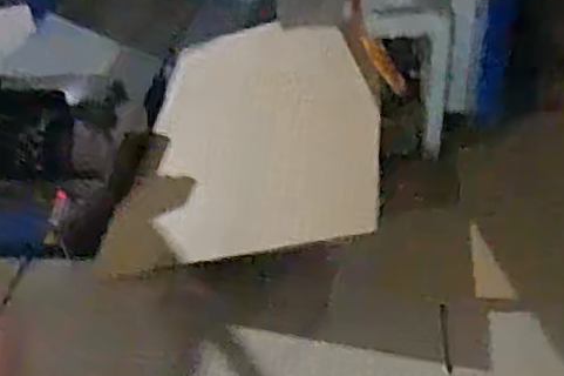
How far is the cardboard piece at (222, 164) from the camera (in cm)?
68.7
